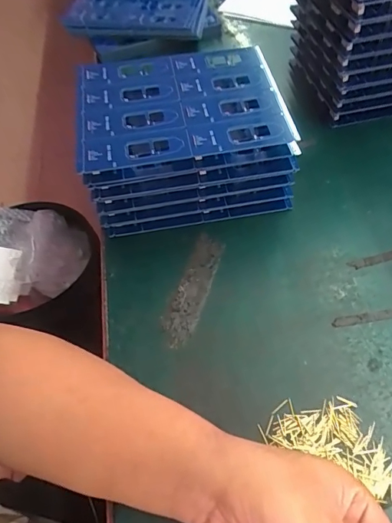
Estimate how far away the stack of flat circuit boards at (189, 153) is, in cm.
46.0
